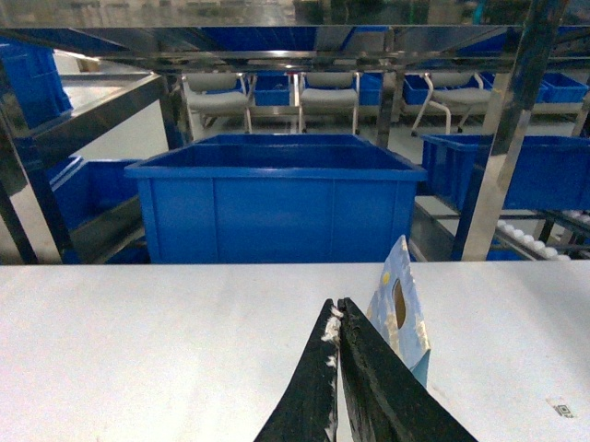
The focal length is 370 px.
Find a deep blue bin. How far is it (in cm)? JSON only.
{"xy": [226, 198], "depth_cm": 58.4}
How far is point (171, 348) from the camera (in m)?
0.417
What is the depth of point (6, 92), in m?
0.463
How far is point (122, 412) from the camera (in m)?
0.349
